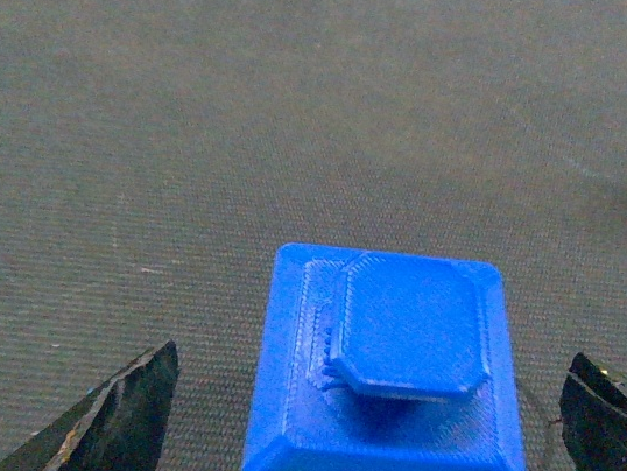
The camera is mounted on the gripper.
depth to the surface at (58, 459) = 66 millimetres
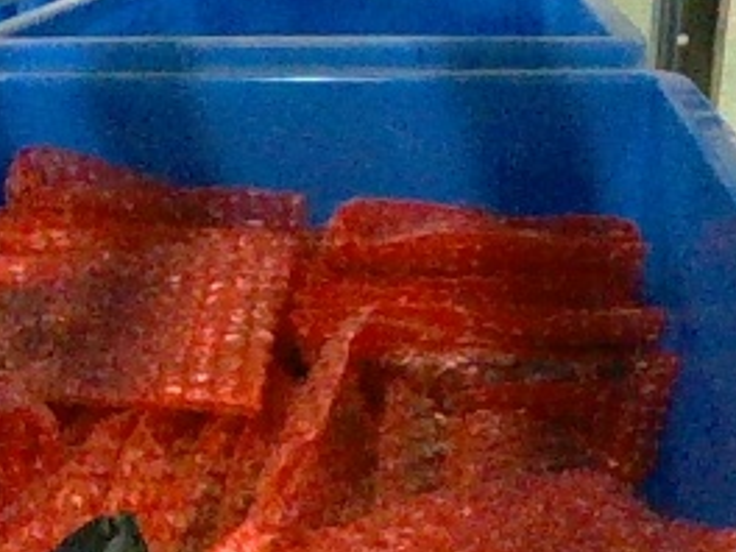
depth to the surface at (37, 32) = 654 millimetres
